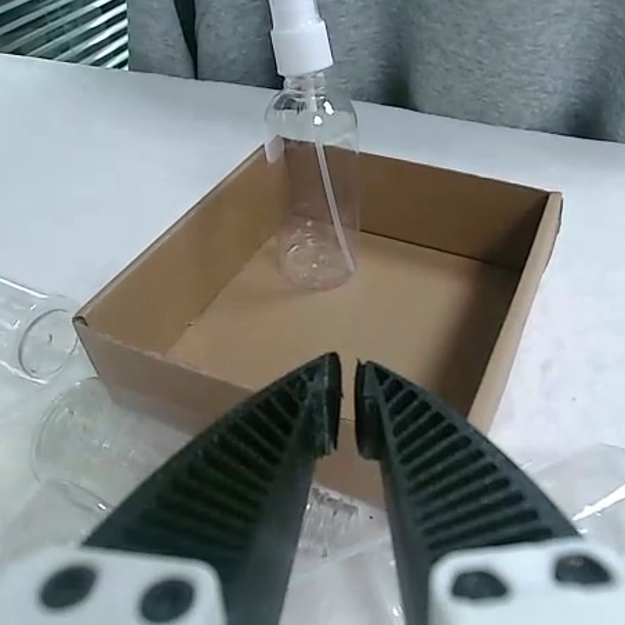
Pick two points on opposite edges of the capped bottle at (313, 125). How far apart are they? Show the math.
Actual size: about 3.9 cm
Opposite edges: (266, 127), (356, 125)
Size in pixels = sqrt((356 - 266)^2 + (127 - 125)^2) = 90 px
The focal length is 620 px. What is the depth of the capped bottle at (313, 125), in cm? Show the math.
Depth = focal length * actual size / size in pixels = 620 * 3.9 / 90 = 26.9 cm
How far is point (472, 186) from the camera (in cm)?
29.2
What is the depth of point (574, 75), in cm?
39.3
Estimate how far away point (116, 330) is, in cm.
24.3
